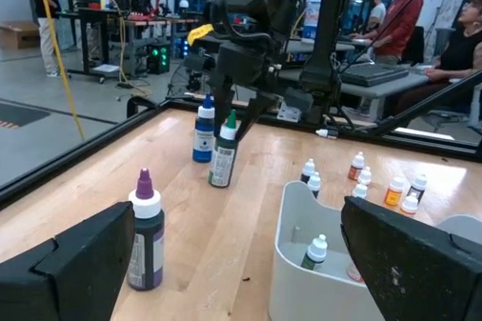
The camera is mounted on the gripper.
If the only one of the cap at (317, 248) and the small bottle at (203, 127) left unmoved is the one nearest the lens, is the cap at (317, 248) left unmoved? yes
Using clock directions with 12 straight ahead, is the cap at (317, 248) nearer 9 o'clock or 3 o'clock for someone in front of the camera facing it? 9 o'clock
With x set to the cap at (317, 248)'s center column, would img[:, x:] contain the small bottle at (203, 127)'s center? no
